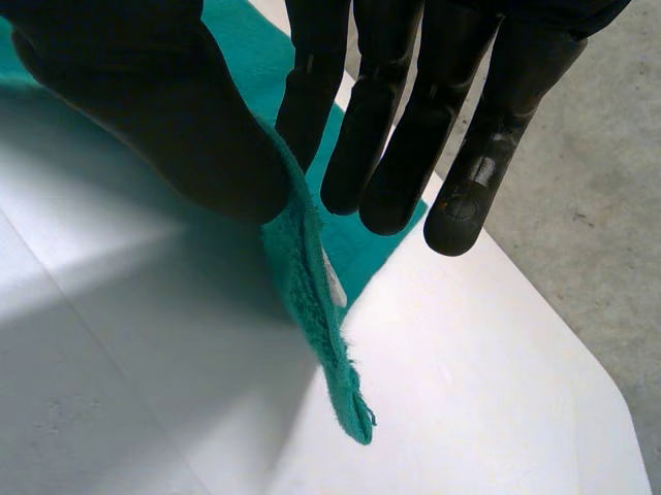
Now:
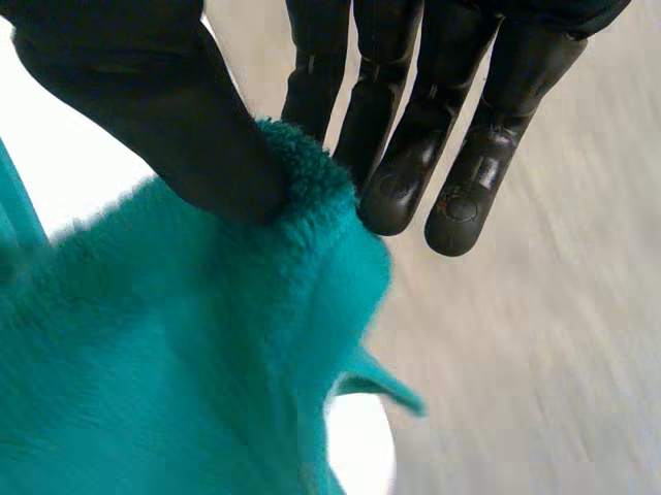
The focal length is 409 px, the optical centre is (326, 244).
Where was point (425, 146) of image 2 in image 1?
moved
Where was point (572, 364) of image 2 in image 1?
out of view
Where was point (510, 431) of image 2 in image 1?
out of view
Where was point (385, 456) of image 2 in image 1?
[619, 402]
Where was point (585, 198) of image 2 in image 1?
out of view
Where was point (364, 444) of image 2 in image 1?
[597, 392]
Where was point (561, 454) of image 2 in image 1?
out of view
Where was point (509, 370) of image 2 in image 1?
out of view
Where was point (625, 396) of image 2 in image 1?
out of view
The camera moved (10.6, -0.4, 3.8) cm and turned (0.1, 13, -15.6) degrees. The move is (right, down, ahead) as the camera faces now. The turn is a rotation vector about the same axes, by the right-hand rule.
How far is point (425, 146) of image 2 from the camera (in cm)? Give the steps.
Match in image 1: it moved, so can't triangulate
Estimated depth ≈ 12.3 cm
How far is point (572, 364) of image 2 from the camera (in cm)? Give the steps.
Match in image 1: out of view, so can't triangulate
Estimated depth ≈ 51.3 cm
